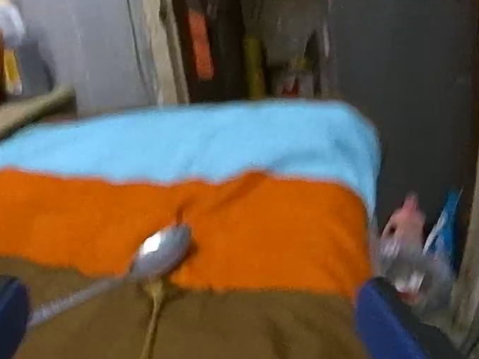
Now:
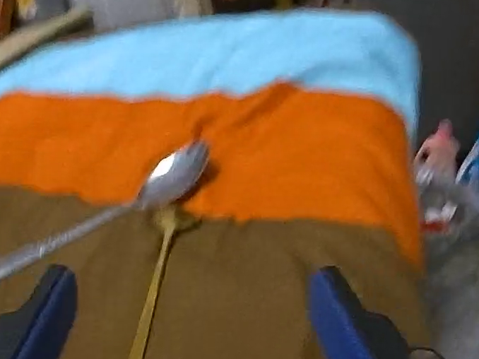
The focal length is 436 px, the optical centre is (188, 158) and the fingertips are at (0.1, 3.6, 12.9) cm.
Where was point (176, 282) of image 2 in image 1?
[166, 340]
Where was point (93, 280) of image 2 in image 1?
[93, 338]
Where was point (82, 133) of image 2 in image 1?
[74, 211]
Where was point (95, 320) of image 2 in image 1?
out of view
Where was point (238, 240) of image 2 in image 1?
[218, 307]
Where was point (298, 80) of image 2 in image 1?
[269, 168]
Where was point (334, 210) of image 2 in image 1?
[300, 282]
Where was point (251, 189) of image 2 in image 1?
[228, 263]
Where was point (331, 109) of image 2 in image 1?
[298, 194]
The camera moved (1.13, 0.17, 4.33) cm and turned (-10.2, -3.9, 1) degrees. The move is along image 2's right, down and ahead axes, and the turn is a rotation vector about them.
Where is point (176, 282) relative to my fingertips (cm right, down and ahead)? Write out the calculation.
Same point in image 1: (166, 340)
Lens distortion: too large to triangulate
Depth by eye ≈ 20.1 cm
Right of the camera ≈ -0.5 cm
Down from the camera ≈ 5.9 cm
From the fingertips = (right, down, depth) - fingertips = (-0.5, 5.9, 20.1) - (0.1, 3.6, 12.9) = (-0.6, 2.3, 7.2) cm
Between the fingers? no
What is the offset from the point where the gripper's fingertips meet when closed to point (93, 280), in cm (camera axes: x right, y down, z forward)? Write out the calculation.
Same point in image 1: (93, 338)
Lens distortion: too large to triangulate
Depth by eye ≈ 21.0 cm
Right of the camera ≈ -4.8 cm
Down from the camera ≈ 6.2 cm
From the fingertips = (right, down, depth) - fingertips = (-4.8, 6.2, 21.0) - (0.1, 3.6, 12.9) = (-4.9, 2.6, 8.1) cm
Between the fingers? no
